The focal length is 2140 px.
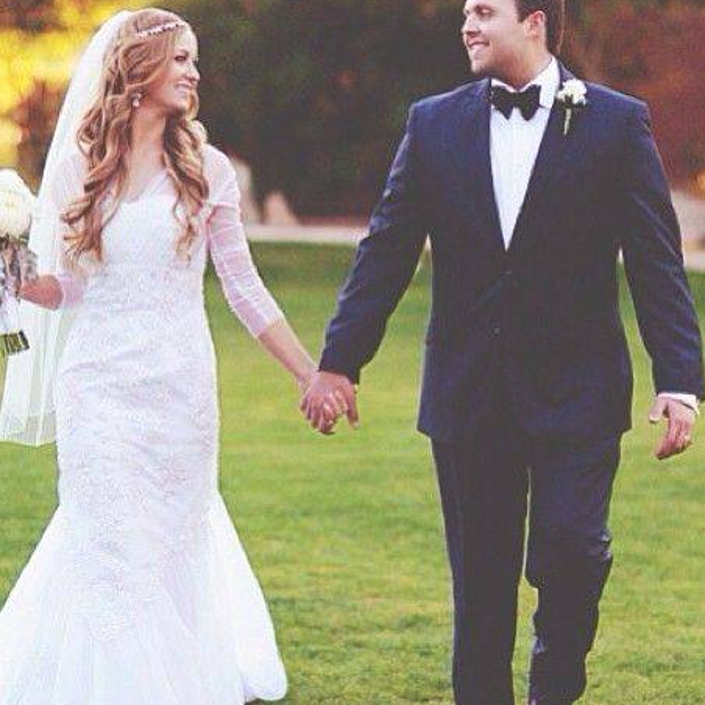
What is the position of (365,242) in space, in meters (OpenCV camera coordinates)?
(0.03, -0.27, 5.34)

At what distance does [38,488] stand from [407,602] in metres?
2.82

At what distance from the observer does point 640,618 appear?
24.3 feet

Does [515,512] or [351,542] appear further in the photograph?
[351,542]

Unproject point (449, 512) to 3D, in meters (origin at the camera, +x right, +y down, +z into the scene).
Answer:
(0.24, 0.40, 5.37)

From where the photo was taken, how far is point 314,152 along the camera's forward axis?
32.2 m

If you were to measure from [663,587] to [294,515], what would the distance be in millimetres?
1940

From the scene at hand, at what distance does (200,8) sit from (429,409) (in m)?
26.9

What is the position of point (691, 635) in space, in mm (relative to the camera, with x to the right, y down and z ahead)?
(1130, 942, 7153)

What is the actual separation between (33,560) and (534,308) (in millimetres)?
1594

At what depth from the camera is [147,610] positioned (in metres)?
5.47

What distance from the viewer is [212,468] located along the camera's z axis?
18.8 ft

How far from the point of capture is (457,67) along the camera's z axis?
3120cm

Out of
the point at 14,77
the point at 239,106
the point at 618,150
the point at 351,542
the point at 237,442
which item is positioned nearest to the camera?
the point at 618,150

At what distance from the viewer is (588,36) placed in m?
31.4

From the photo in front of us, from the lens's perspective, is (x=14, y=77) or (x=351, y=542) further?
(x=14, y=77)

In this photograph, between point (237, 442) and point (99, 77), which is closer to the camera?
point (99, 77)

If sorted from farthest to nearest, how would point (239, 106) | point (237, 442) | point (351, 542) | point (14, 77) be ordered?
1. point (14, 77)
2. point (239, 106)
3. point (237, 442)
4. point (351, 542)

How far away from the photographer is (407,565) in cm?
831

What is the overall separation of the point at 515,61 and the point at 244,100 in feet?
87.1

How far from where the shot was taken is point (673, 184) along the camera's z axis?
112 feet

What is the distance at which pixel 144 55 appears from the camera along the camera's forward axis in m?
5.55

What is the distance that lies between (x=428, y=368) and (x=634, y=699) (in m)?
1.53
